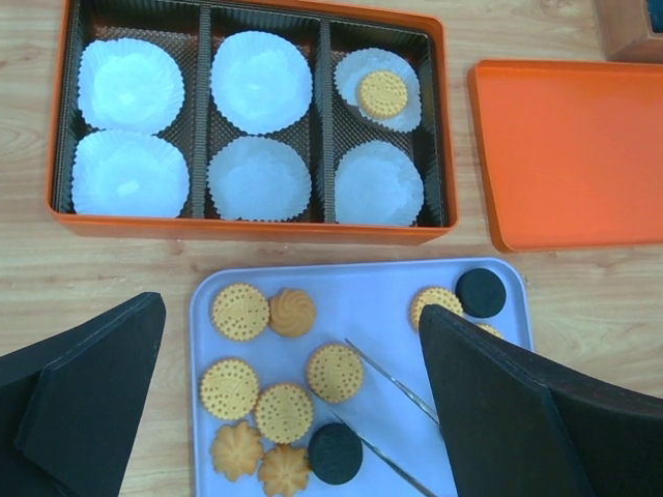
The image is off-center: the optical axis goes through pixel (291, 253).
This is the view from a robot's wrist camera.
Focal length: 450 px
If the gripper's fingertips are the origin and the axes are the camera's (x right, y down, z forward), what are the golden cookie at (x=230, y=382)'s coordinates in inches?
-1.9, 3.3, 8.2

